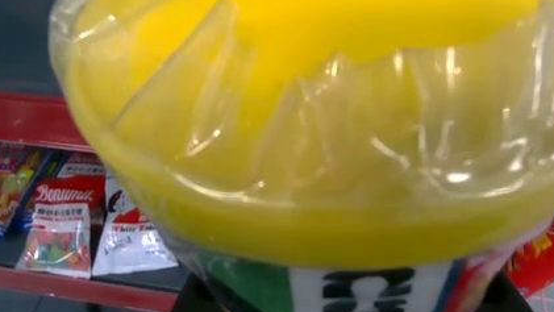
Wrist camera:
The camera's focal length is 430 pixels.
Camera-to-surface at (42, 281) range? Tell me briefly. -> I'd estimate 69.8 centimetres.
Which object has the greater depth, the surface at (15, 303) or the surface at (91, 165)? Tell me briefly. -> That's the surface at (15, 303).
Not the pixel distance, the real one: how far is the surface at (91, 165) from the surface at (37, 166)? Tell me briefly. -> They're about 9.7 centimetres apart.
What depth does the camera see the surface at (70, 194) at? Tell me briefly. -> Estimated at 72.7 centimetres.
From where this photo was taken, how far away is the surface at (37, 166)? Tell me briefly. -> Close to 79.1 centimetres.
